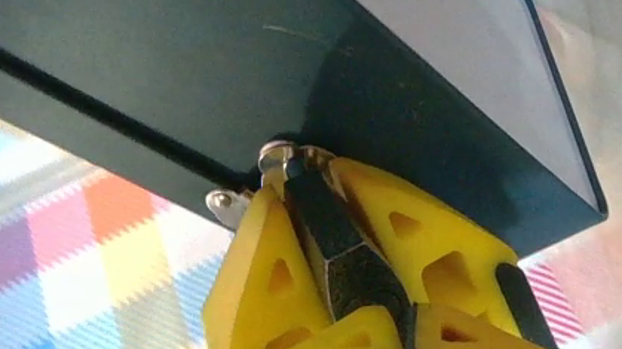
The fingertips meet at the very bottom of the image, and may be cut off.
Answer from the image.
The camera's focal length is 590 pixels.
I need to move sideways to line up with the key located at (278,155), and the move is 2.6 centimeters left.
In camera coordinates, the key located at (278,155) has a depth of 12.1 centimeters.
